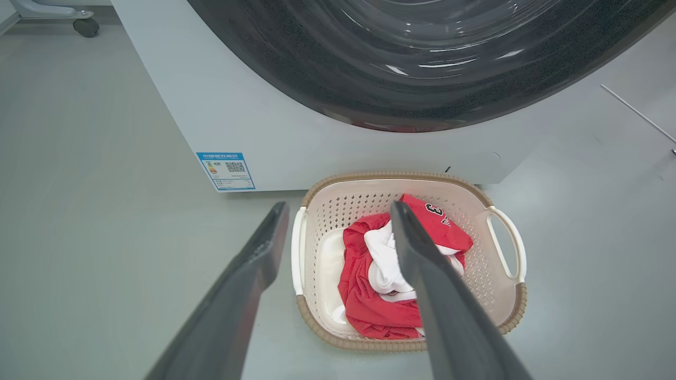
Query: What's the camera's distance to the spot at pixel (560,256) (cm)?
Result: 53.6 cm
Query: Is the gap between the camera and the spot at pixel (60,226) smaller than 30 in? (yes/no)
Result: Yes
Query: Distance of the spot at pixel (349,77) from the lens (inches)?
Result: 11.1 in
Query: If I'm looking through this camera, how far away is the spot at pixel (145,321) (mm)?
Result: 380 mm
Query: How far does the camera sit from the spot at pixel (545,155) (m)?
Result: 0.691 m
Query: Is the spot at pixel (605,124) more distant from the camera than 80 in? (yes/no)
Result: No
